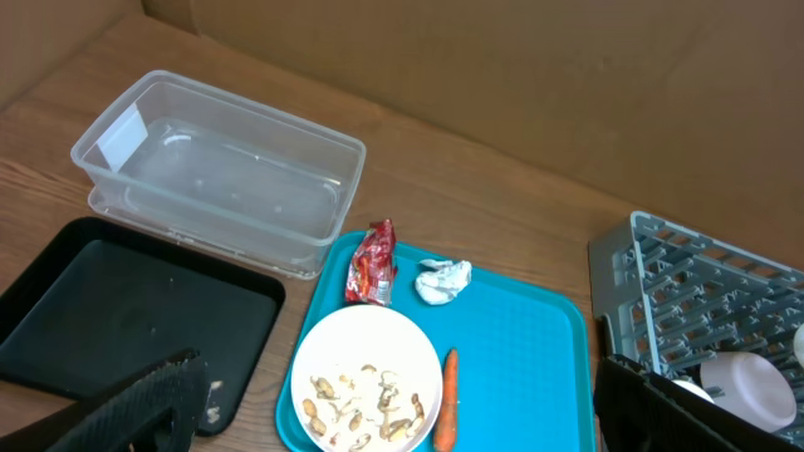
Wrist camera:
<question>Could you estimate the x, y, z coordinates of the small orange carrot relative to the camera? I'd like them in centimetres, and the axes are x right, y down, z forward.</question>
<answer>(5.9, 20.3, 51.6)</answer>
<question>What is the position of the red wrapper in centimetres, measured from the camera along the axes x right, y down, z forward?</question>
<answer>(-4.3, 6.0, 57.0)</answer>
